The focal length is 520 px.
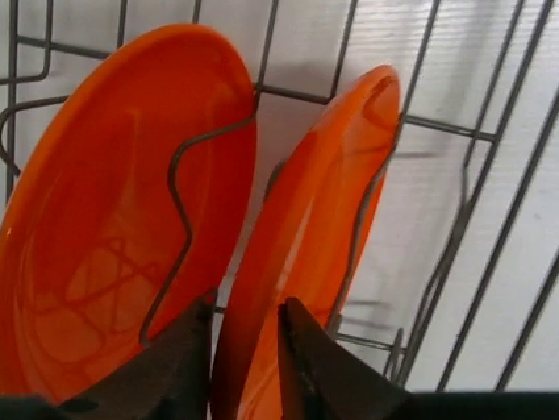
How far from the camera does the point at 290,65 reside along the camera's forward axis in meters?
0.23

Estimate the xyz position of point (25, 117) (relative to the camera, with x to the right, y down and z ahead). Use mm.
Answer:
(-122, -44, 243)

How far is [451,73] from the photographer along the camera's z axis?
0.744 feet

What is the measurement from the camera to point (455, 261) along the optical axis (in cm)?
25.8

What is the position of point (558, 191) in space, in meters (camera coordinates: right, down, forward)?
(0.127, -0.008, 0.243)

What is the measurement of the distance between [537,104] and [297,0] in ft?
0.37

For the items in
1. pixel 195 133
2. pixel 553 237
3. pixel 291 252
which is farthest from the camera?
pixel 553 237

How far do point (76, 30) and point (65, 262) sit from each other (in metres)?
0.13

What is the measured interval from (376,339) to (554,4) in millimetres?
173

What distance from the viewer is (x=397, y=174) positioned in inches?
9.61

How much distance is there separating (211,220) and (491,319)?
6.14 inches

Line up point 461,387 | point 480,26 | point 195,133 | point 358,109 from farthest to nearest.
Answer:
point 461,387 > point 480,26 > point 195,133 > point 358,109

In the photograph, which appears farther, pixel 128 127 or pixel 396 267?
pixel 396 267

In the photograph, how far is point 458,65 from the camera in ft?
0.74

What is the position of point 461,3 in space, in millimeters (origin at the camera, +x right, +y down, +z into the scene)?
(74, -84, 218)

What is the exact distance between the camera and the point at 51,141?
114 mm

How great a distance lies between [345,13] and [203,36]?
88 millimetres

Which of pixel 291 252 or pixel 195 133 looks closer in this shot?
pixel 291 252

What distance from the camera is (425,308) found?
10.48 inches

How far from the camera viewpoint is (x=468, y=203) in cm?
24.4

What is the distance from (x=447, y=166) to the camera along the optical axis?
0.24 m

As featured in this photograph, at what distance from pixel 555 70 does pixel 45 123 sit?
231mm

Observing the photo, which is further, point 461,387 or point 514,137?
point 461,387
